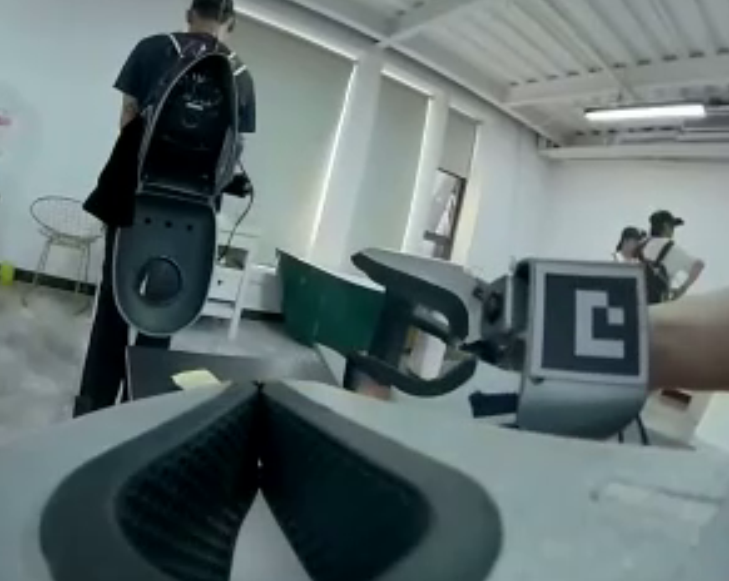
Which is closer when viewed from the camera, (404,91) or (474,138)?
(404,91)

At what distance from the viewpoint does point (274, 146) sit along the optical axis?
299.2cm

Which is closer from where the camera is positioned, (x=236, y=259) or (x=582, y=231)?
(x=236, y=259)

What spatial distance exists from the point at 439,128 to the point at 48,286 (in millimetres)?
3998

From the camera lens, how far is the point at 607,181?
14.819ft

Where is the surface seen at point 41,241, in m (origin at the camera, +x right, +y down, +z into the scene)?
(-2.234, -0.236, 2.026)

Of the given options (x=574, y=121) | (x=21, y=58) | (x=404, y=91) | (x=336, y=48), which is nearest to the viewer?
(x=21, y=58)

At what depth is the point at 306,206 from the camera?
132.34 inches

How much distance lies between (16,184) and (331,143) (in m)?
2.688

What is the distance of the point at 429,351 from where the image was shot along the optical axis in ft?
2.313

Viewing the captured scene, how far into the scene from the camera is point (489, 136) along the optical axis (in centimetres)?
436.0

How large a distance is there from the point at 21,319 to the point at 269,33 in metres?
2.915

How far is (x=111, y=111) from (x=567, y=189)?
536.2 cm

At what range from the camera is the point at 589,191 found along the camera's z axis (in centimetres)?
469.5

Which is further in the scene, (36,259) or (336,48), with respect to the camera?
(336,48)

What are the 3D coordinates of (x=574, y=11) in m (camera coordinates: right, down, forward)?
(1.739, -1.955, 2.331)

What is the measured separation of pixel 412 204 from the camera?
13.216ft

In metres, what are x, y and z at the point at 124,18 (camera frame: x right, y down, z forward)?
(-1.683, -1.950, 1.892)

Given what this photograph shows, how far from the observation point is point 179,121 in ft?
3.055

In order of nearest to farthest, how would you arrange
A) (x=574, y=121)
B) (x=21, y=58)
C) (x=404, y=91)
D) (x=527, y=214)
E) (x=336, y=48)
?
1. (x=21, y=58)
2. (x=336, y=48)
3. (x=404, y=91)
4. (x=574, y=121)
5. (x=527, y=214)

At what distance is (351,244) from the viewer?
3699mm

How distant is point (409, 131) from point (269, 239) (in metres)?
1.892

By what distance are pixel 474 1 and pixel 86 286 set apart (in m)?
3.570
